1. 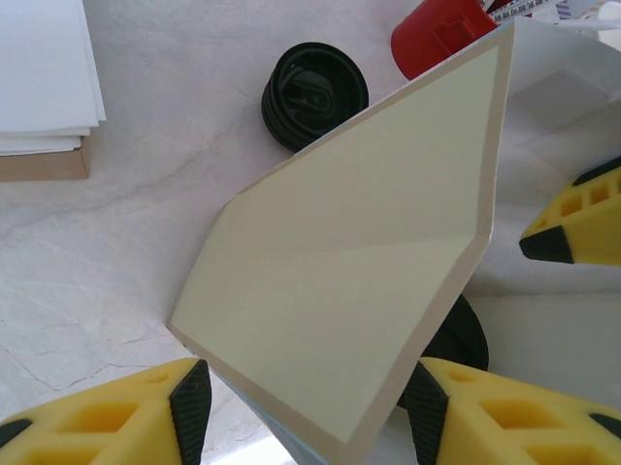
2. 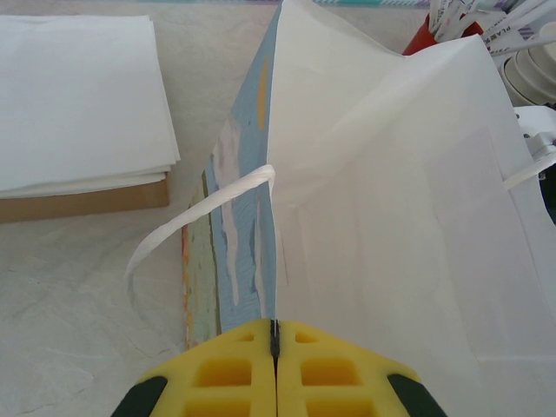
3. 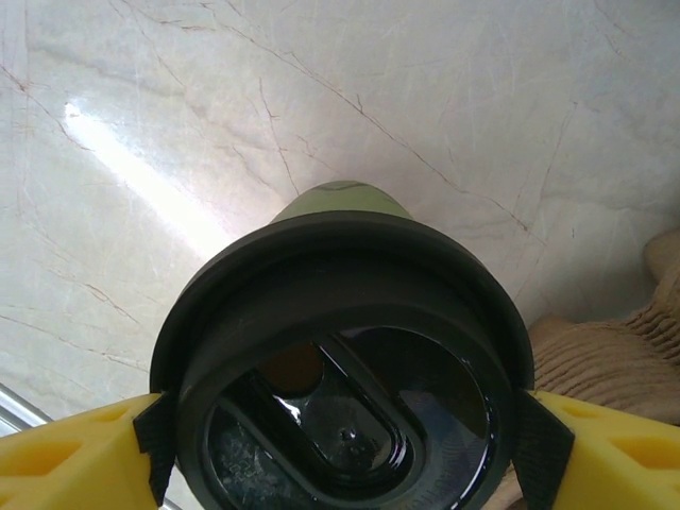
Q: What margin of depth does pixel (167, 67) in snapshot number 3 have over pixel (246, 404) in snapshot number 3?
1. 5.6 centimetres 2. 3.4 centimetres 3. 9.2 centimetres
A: 3.
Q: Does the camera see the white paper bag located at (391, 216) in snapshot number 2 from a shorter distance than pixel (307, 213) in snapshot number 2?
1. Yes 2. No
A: 1.
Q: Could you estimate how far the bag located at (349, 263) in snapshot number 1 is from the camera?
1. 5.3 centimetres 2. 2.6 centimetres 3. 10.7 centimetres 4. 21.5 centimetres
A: 3.
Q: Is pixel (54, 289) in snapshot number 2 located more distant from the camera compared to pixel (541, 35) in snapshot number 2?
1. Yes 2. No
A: 2.
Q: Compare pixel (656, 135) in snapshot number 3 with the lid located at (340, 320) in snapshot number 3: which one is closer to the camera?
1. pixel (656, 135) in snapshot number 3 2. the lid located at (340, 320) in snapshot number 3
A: 2.
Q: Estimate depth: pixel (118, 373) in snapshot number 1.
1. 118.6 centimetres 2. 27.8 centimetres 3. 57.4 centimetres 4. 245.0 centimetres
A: 2.
